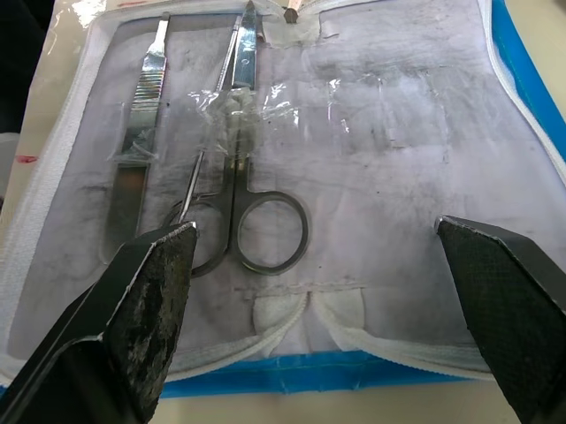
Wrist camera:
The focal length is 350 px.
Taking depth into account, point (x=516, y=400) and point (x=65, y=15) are 240 mm apart.
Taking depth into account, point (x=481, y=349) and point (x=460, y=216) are 40 mm apart.
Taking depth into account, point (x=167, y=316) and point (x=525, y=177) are 110 mm apart.
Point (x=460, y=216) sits 103 mm from the camera.
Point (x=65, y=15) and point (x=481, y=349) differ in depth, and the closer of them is point (x=481, y=349).
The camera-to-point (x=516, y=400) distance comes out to 67 mm.
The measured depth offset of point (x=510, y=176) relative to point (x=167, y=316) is 28 mm.
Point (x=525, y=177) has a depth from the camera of 105 mm.
